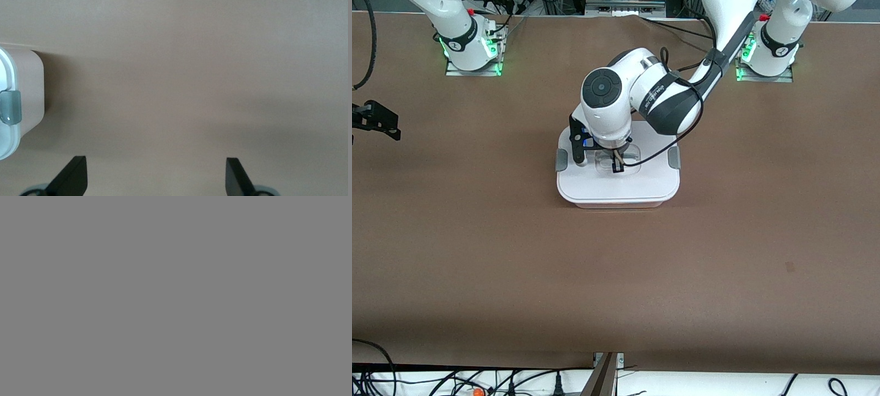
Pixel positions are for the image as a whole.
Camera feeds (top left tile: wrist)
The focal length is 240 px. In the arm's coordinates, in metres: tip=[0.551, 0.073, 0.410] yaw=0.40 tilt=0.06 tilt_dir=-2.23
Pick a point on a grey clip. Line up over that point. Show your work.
Grey clip: pixel (9, 107)
Going straight down, the gripper lands at: (177, 77)
Offset right in the picture ≈ -0.306 m
Offset up in the picture ≈ -0.031 m
Picture right, in the arm's axes = (cos(yaw), sin(yaw)) = (cos(0.40), sin(0.40)) = (0.921, 0.389)
Picture up, in the arm's axes = (-sin(yaw), cos(yaw)) = (-0.389, 0.921)
Move = offset right × picture right + offset up × picture up = -0.306 × (0.921, 0.389) + (-0.031) × (-0.389, 0.921) = (-0.270, -0.148) m
Goal = tip + move = (0.551, 0.073) + (-0.270, -0.148) = (0.281, -0.075) m
Distance to move = √((-0.270)² + (-0.148)²) = 0.308 m
Already lined up (within 0.02 m)? 0.308 ≥ 0.02, so no
